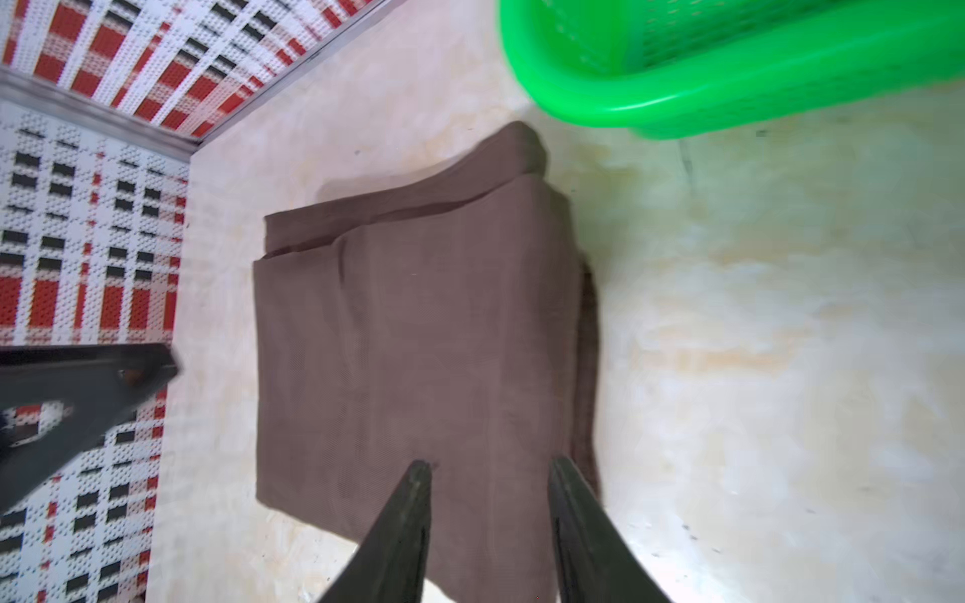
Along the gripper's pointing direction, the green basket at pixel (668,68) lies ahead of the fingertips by 7.2 cm.
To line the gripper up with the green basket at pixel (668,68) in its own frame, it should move 6.1 cm to the right and 10.2 cm up.
